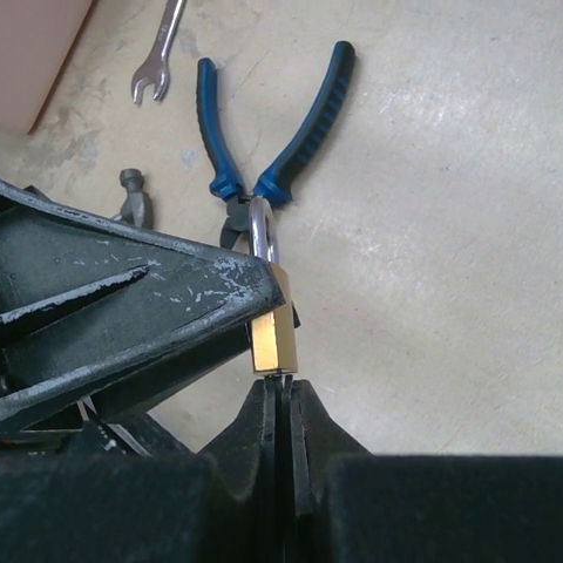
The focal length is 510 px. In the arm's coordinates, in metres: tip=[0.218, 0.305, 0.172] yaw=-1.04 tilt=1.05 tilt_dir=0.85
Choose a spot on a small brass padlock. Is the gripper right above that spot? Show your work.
Small brass padlock: pixel (273, 331)
Where the gripper would land: (421, 372)
Gap right in the picture ~ 0.002 m
Gap up in the picture ~ 0.014 m
Picture right, in the arm's axes = (cos(yaw), sin(yaw)) = (cos(-1.04), sin(-1.04)) = (0.506, -0.862)
Picture up, in the arm's axes = (-sin(yaw), cos(yaw)) = (0.862, 0.506)
Move = gap right * picture right + gap up * picture up = 0.002 * (0.506, -0.862) + 0.014 * (0.862, 0.506) = (0.013, 0.005) m
Goal = tip + move = (0.218, 0.305) + (0.013, 0.005) = (0.231, 0.310) m
Distance to move = sqrt(0.013**2 + 0.005**2) = 0.014 m
Lined up (within 0.02 m)? 0.014 < 0.02, so yes
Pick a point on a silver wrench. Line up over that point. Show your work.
Silver wrench: pixel (153, 70)
Where the gripper would land: (421, 372)
Gap right in the picture ~ -0.199 m
Gap up in the picture ~ 0.233 m
Picture right, in the arm's axes = (cos(yaw), sin(yaw)) = (cos(-1.04), sin(-1.04)) = (0.506, -0.862)
Picture up, in the arm's axes = (-sin(yaw), cos(yaw)) = (0.862, 0.506)
Move = gap right * picture right + gap up * picture up = -0.199 * (0.506, -0.862) + 0.233 * (0.862, 0.506) = (0.100, 0.289) m
Goal = tip + move = (0.218, 0.305) + (0.100, 0.289) = (0.318, 0.594) m
Distance to move = sqrt(0.100**2 + 0.289**2) = 0.306 m
Lined up already (within 0.02 m)? 0.306 >= 0.02, so no
